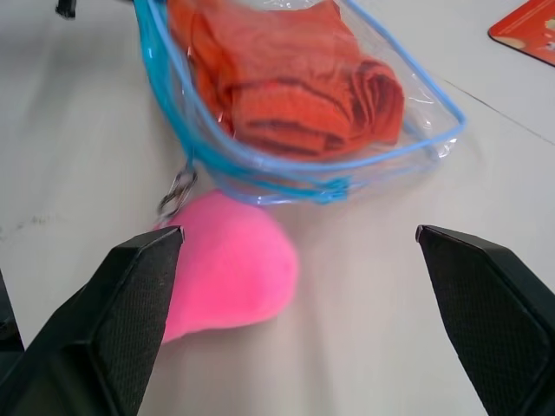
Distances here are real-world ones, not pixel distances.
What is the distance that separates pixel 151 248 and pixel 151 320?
1.6 centimetres

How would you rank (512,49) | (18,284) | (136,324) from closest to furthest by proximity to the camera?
(136,324), (18,284), (512,49)

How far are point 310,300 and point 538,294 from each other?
152 millimetres

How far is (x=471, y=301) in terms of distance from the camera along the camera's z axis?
0.07 m

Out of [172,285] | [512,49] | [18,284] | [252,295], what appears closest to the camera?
[172,285]

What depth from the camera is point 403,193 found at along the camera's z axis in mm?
238

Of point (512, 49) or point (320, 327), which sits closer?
point (320, 327)

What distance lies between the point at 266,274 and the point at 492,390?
11.6cm

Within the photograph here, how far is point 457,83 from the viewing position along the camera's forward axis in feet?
1.04

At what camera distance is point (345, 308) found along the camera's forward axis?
20.2 cm

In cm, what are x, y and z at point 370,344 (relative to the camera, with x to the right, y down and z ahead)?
(5.5, 7.6, 18.9)

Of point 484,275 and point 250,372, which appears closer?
point 484,275

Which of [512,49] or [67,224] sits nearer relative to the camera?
[67,224]

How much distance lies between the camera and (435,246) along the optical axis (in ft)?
0.30

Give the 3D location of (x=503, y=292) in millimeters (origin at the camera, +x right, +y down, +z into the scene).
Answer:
(44, 16, 65)

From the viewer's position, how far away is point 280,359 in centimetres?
19.1

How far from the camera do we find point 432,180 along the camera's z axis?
0.25 meters

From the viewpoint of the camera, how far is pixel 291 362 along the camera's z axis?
0.621 feet

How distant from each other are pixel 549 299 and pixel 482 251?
1.5 centimetres

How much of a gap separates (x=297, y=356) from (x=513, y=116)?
0.881 ft

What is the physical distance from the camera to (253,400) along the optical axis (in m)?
0.18

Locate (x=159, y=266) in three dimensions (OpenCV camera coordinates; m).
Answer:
(-0.027, 0.014, 0.083)

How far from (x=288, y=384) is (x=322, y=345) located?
0.092ft
